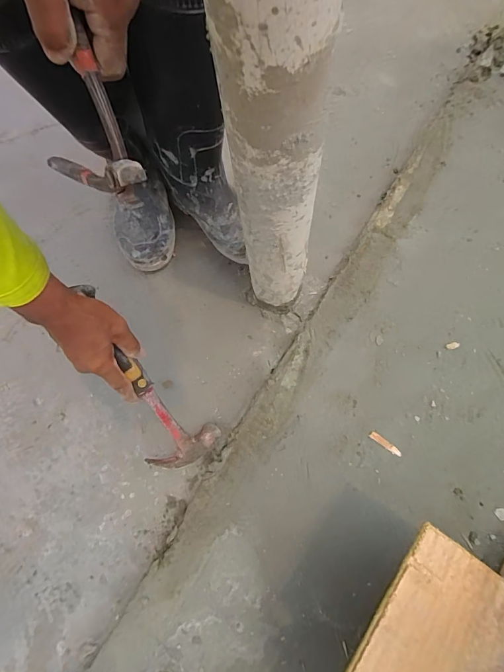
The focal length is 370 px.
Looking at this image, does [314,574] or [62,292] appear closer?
[62,292]

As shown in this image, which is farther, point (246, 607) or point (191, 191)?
point (191, 191)

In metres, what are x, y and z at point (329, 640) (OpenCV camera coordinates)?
(0.096, 0.377, 0.462)

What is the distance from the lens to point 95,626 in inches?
19.22

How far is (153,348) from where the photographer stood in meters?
0.59

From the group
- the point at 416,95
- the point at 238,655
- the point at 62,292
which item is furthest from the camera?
the point at 416,95

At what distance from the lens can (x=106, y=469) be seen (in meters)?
0.54

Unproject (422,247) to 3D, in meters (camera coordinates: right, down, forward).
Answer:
(0.277, -0.145, 0.606)

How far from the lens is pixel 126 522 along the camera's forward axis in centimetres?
52.1

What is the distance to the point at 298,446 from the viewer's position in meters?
0.53

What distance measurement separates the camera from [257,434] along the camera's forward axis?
52.5 centimetres

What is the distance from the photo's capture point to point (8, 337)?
0.60 metres

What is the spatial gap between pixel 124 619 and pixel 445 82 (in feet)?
3.43

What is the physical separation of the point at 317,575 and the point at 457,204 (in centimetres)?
60.0

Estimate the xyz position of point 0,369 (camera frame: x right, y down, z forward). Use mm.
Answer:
(-394, 52, 583)

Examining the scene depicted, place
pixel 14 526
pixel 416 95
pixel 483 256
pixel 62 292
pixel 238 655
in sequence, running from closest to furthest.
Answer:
pixel 62 292 → pixel 238 655 → pixel 14 526 → pixel 483 256 → pixel 416 95

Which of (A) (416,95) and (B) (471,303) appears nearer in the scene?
(B) (471,303)

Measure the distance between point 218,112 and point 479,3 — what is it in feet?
2.63

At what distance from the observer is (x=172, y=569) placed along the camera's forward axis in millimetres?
486

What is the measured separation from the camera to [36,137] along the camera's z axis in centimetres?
71.1

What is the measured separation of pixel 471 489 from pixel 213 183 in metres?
0.56

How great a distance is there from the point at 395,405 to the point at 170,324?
0.36 m

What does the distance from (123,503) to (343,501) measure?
30.8 cm
